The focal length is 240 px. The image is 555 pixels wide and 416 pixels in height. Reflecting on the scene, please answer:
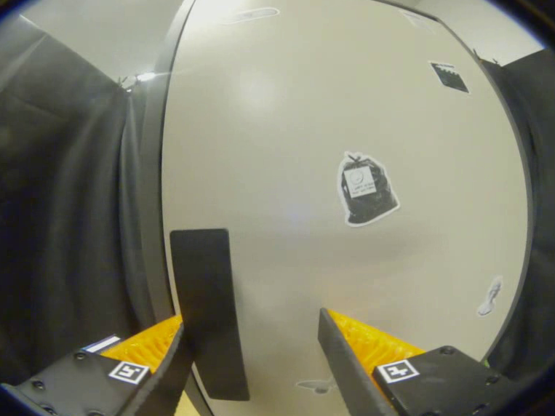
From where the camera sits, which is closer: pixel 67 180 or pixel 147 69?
pixel 67 180

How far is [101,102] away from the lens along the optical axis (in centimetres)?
74.0

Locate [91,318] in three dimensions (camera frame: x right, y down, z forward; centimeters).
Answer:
(-68.5, 45.9, 58.1)

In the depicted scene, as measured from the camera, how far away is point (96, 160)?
0.739 metres

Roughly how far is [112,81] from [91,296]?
109.6cm

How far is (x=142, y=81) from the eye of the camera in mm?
925

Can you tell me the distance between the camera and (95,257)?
0.688 meters

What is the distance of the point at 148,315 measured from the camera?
757mm

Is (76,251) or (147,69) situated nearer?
(76,251)

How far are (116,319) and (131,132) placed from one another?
3.016 feet

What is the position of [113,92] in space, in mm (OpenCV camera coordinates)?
(-767, -650, 804)

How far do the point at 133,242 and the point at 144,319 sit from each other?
36.9 centimetres

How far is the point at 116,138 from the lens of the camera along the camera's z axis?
0.848 m

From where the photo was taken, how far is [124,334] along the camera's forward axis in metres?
0.693

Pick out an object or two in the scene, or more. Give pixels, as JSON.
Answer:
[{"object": "flat black handle", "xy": [209, 311]}, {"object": "small black square", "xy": [449, 76]}, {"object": "pale shoe cabinet door", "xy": [321, 108]}]

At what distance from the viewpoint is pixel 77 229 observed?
0.635 m

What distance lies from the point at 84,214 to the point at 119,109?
1.951ft
